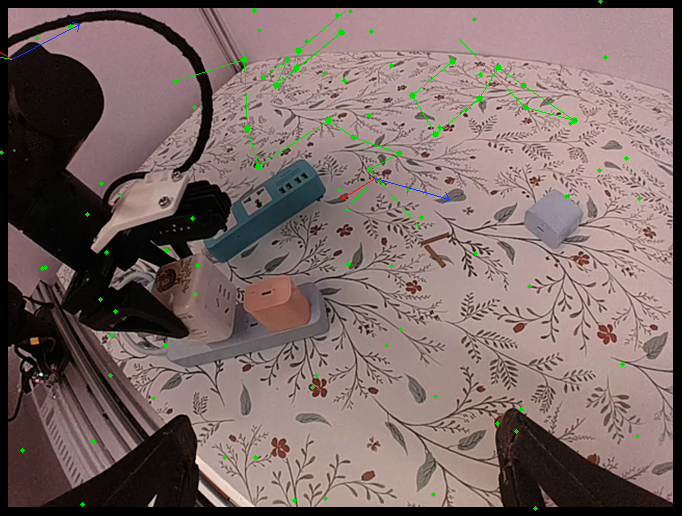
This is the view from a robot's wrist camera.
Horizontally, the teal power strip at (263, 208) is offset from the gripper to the left.
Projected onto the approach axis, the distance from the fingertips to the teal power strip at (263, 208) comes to 13 inches.
